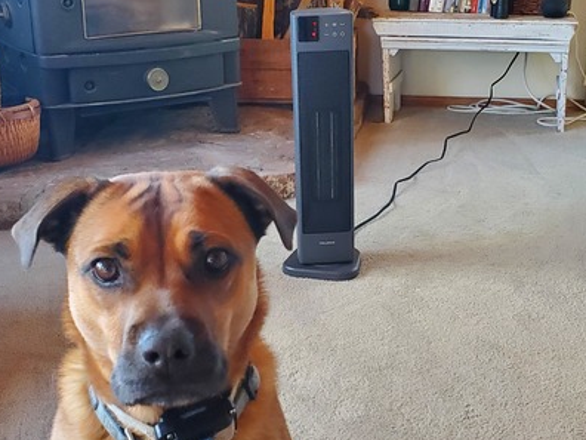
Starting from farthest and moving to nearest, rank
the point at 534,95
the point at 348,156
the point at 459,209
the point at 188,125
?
the point at 534,95 > the point at 188,125 > the point at 459,209 > the point at 348,156

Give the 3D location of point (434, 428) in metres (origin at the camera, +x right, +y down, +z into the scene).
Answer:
(0.26, 0.38, 1.60)

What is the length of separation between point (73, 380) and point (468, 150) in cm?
249

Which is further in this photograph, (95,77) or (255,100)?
(255,100)

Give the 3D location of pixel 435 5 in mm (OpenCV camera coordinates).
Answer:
(620, -931, 3783)

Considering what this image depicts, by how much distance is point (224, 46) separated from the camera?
3063mm

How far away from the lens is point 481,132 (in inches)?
142

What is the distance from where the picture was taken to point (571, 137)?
353 cm

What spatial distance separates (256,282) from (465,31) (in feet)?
8.98

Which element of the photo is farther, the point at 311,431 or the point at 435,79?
the point at 435,79

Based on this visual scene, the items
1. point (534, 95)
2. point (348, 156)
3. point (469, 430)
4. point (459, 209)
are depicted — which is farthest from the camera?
point (534, 95)

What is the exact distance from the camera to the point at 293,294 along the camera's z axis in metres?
2.16

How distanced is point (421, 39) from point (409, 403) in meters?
2.26

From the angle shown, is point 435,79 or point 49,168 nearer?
point 49,168

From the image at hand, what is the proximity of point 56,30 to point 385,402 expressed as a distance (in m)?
1.72

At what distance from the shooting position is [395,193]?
2859 millimetres

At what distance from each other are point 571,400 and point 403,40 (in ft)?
7.37

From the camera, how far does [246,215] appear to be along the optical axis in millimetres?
1098

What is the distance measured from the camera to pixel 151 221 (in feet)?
3.26

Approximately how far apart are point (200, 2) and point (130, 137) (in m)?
0.56

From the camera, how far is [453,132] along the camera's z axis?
3.60 m

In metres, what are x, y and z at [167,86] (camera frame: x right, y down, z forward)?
(-0.43, -0.45, 3.00)

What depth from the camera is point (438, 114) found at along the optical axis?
392cm
